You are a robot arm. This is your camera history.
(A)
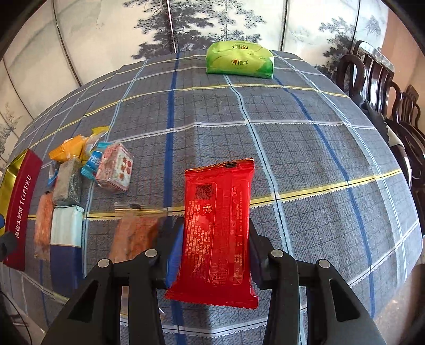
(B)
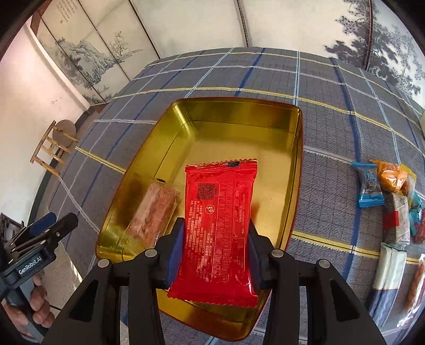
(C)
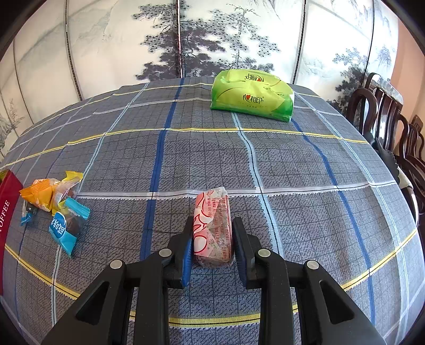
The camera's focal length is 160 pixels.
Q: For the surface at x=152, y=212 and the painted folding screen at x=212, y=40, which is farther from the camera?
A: the painted folding screen at x=212, y=40
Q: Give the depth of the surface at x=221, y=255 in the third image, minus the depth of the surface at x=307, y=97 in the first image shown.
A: -152 mm
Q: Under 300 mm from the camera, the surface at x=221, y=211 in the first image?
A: yes
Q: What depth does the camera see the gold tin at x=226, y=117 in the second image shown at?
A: around 220 mm
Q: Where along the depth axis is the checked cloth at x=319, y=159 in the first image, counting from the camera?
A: around 169 mm
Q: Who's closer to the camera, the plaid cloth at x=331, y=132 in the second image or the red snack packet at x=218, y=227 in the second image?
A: the red snack packet
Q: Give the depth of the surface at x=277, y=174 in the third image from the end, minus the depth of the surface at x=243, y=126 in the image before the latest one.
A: -61 mm
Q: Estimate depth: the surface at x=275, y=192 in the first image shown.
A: around 151 mm
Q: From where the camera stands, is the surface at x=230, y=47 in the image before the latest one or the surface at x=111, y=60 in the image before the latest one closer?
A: the surface at x=230, y=47 in the image before the latest one
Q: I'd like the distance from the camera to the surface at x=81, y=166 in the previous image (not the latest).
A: around 308 mm
